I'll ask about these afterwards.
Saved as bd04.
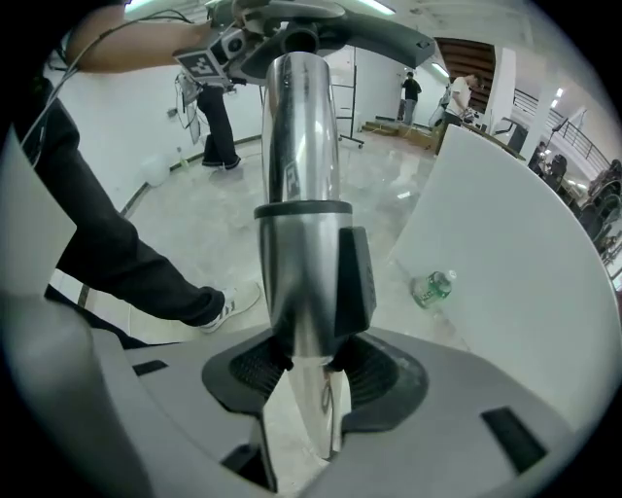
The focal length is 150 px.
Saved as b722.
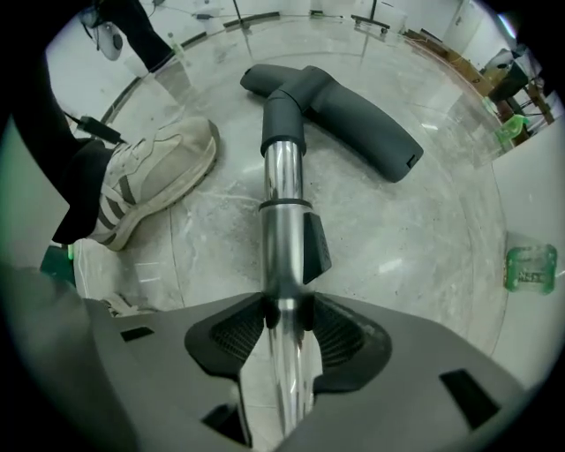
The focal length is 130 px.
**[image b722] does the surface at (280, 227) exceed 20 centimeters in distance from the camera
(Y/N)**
N

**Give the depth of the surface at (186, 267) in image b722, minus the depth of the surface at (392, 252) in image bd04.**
-55.2 centimeters

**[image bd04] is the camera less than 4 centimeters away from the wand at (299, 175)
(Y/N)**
N

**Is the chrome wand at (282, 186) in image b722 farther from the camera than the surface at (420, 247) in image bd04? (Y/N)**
N

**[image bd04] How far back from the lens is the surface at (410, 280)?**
57.4 centimeters

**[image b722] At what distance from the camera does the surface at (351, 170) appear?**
13.0 centimeters

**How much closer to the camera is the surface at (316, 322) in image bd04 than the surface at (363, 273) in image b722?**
4.0 centimeters

